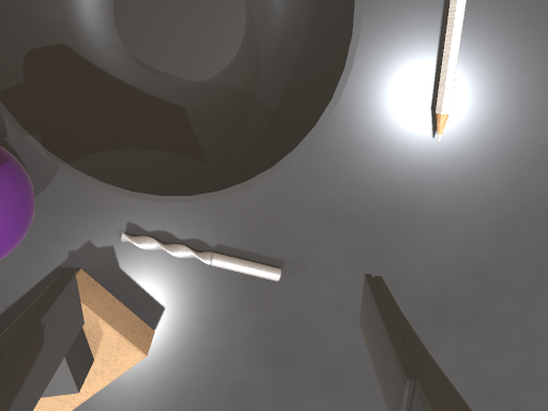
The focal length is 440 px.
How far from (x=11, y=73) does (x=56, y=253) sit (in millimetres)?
114

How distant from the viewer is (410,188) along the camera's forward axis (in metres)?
0.25

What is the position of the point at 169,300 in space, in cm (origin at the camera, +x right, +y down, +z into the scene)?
(-6.5, 5.9, 27.1)

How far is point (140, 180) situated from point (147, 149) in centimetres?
2.0

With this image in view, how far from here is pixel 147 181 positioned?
0.641 feet

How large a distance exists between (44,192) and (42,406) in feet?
0.44

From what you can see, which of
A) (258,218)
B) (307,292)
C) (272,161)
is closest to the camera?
(272,161)

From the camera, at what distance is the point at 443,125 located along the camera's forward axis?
0.23 m

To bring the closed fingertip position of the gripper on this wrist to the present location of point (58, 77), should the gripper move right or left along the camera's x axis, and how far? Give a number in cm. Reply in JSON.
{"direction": "left", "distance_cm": 8.3}

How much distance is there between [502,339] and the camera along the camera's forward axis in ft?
0.97

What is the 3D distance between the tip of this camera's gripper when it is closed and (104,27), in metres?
0.15

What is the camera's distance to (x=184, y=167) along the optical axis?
204 millimetres

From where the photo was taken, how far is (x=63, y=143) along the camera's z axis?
18.7cm

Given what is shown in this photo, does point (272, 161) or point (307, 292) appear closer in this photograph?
point (272, 161)

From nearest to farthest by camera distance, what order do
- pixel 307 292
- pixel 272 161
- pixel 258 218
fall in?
pixel 272 161 → pixel 258 218 → pixel 307 292

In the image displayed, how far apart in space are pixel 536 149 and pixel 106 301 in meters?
0.26

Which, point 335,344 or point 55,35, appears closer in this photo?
point 55,35

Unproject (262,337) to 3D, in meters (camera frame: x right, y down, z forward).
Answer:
(-0.007, 0.086, 0.285)

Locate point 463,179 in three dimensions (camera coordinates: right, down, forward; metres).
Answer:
(0.108, -0.015, 0.248)

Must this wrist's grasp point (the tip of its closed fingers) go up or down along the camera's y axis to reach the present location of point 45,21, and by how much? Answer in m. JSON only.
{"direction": "up", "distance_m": 0.104}

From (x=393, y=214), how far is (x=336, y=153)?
51mm

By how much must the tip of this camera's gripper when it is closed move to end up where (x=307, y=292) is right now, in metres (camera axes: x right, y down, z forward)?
(0.035, 0.030, 0.158)

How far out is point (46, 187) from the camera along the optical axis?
0.785 ft

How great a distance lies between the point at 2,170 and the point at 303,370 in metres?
0.22

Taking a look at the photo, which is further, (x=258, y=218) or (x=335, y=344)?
(x=335, y=344)

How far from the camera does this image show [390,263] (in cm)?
26.7

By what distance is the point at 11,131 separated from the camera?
0.23 meters
